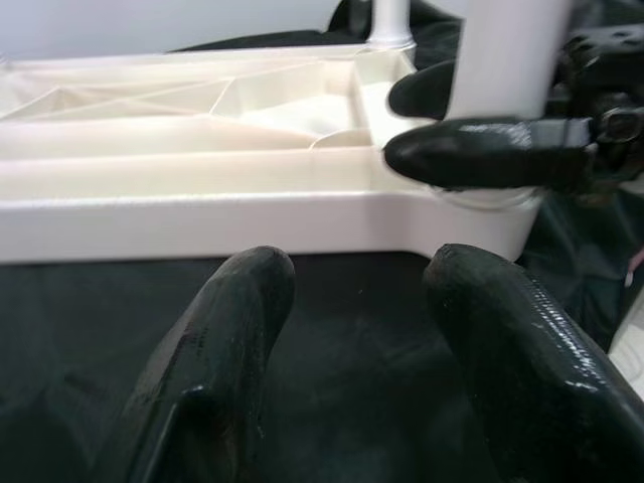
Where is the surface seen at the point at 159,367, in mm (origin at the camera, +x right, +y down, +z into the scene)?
(-24, 18, 59)

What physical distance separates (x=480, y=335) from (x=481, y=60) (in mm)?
122

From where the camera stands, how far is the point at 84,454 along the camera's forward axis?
13.8 centimetres

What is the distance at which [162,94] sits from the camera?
33.1 cm

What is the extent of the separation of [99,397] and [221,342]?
124 mm

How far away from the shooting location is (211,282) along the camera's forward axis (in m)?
0.08

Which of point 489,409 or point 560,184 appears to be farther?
point 560,184

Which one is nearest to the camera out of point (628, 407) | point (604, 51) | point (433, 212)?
point (628, 407)

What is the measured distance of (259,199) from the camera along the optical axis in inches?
7.70

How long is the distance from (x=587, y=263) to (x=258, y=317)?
0.20m

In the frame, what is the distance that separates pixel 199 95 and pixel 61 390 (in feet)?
0.85

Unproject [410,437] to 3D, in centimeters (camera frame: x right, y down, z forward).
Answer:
(2.9, 6.9, 14.6)

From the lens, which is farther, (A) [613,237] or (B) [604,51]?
(A) [613,237]

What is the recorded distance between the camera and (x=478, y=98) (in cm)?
16.1

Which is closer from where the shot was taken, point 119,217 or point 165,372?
point 165,372

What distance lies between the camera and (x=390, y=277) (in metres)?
0.21

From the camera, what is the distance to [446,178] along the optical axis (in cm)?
15.9

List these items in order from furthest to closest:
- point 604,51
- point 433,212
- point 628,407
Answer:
point 433,212
point 604,51
point 628,407

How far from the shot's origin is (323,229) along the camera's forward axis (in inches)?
8.15

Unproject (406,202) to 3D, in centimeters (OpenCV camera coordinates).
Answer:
(3.7, -1.9, 19.6)

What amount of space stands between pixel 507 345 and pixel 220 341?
0.04m

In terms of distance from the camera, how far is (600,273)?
20.4 centimetres

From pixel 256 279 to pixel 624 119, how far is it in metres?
0.14
